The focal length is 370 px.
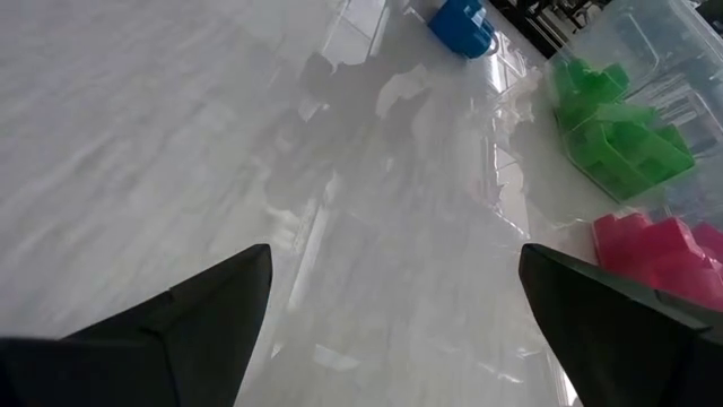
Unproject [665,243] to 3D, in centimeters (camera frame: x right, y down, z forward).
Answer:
(24.1, 3.1, 28.4)

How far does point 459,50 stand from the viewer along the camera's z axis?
36.3 cm

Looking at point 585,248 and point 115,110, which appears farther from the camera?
point 585,248

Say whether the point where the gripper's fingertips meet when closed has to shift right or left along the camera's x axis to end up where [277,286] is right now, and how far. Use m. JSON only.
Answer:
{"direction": "left", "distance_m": 0.042}

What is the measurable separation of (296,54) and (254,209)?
0.373 feet

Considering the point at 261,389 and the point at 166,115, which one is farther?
the point at 166,115

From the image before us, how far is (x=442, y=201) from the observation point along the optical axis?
23.6 centimetres

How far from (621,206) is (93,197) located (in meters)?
0.501

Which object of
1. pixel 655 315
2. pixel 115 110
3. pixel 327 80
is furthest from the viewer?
pixel 327 80

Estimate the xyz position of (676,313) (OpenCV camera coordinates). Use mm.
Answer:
(58, 20, 66)

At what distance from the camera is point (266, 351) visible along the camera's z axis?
13.0cm

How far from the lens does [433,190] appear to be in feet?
0.772

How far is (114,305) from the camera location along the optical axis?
4.34 inches

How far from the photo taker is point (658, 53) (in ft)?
1.180

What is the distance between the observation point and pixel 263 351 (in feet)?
0.424

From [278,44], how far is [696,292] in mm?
336

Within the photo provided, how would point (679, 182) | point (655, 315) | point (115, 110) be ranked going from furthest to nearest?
point (679, 182)
point (115, 110)
point (655, 315)

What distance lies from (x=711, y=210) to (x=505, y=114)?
0.178 m

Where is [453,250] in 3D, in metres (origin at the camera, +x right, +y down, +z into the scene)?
(0.057, 0.027, 0.218)

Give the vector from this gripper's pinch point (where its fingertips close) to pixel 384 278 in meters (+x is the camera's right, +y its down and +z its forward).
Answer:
(0.002, 0.017, 0.068)

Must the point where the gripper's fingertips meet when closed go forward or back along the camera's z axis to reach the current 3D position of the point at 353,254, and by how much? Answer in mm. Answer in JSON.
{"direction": "forward", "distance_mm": 64}

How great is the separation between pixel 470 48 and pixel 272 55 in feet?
0.758

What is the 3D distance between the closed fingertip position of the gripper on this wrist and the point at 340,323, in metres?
0.056

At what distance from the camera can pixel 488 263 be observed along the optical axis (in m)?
0.232

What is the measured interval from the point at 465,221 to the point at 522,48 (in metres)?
0.396

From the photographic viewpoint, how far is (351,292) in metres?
0.162
